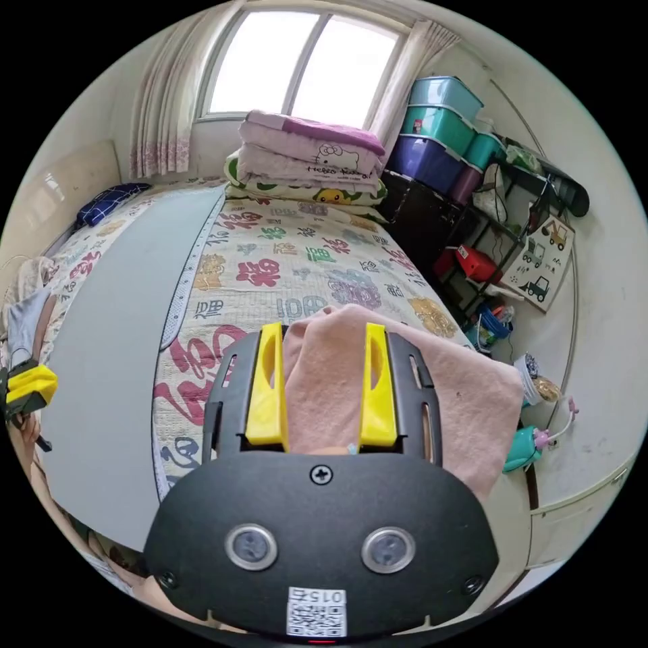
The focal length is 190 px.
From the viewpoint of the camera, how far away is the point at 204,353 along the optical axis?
0.529 meters

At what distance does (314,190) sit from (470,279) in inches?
65.00

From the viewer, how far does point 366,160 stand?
1.107 metres

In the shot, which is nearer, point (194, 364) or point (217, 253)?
point (194, 364)

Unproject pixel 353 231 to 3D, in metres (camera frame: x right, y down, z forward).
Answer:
(0.213, -0.728, 1.291)

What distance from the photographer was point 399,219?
5.401 feet

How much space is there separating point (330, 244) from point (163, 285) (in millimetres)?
911

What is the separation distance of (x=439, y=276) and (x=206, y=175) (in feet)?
10.149

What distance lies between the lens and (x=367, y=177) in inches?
48.85

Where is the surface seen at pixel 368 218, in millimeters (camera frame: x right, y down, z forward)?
(404, -1012, 1538)

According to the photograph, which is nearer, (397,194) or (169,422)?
(169,422)

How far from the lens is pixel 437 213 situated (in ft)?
5.327

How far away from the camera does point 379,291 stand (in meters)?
0.923

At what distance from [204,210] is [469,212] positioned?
268.5 cm

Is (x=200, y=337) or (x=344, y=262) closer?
(x=200, y=337)

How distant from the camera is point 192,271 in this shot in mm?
696

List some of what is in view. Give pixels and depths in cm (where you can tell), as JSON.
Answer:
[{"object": "pink hoodie", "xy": [324, 378]}, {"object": "patterned quilt", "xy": [297, 270], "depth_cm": 86.2}]

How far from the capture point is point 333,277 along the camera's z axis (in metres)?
0.897
